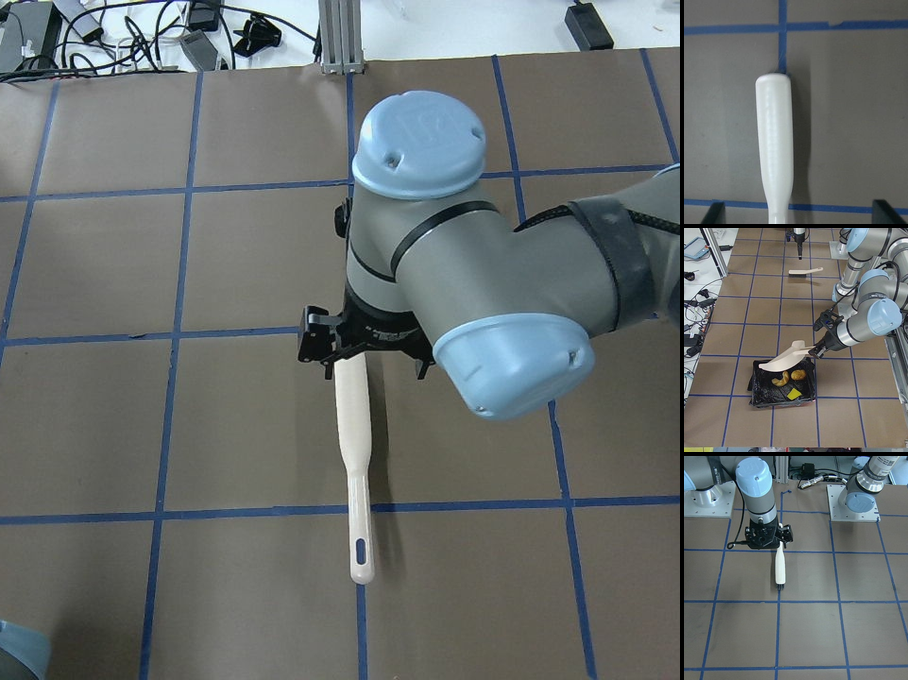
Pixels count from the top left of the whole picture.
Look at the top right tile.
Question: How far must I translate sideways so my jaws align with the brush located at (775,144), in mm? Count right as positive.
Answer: -17

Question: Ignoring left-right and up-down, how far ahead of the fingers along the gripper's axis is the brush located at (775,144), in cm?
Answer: 10.5

